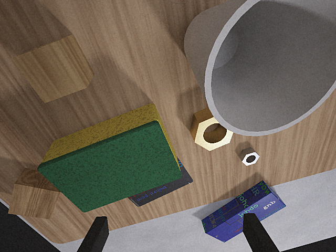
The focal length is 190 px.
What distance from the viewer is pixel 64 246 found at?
0.289 m

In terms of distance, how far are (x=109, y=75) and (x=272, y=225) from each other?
38.4 cm

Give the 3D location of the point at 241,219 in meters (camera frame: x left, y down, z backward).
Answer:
(-0.109, 0.139, -0.281)

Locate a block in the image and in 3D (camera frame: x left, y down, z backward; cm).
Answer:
[56,69], at (7.4, -3.7, -12.4)

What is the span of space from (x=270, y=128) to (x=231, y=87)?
4.9 centimetres

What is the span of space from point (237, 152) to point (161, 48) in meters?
0.154

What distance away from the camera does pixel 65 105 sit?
172 mm

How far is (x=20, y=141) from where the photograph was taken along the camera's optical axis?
0.184 metres

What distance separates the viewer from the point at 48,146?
19.2 centimetres

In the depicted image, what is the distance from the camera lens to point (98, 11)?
138 mm

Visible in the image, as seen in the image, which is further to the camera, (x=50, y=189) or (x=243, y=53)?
(x=50, y=189)

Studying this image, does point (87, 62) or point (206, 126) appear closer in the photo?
point (87, 62)

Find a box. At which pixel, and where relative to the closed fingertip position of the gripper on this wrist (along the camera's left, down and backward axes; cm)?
(235, 210), offset (-9.3, 5.9, -15.2)

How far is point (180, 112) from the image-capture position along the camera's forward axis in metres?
0.194

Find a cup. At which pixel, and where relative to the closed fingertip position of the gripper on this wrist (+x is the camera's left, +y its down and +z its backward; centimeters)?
[264,61], offset (-6.4, -11.0, -1.2)

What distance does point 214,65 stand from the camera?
0.169 meters

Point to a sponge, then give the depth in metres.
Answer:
(112, 159), 0.162 metres

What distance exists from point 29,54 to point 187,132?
150mm

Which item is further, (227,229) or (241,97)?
(227,229)

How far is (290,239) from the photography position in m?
0.398

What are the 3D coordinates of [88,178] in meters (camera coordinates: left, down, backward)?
(0.071, 0.047, -0.169)

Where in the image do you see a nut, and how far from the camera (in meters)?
[211,136], 0.205 meters
